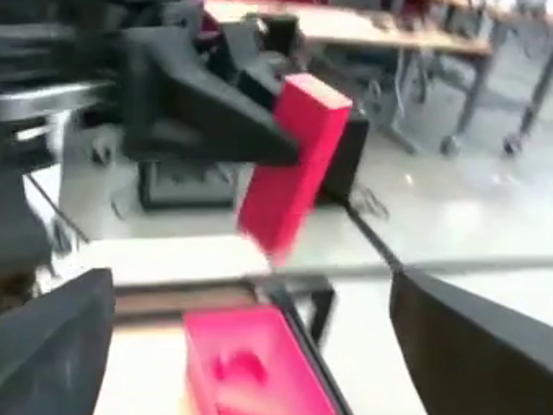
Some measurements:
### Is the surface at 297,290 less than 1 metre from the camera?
yes

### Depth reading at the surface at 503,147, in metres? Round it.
4.1 metres

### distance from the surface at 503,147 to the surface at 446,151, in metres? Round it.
0.5 metres

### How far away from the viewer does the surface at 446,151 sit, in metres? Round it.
3.9 metres

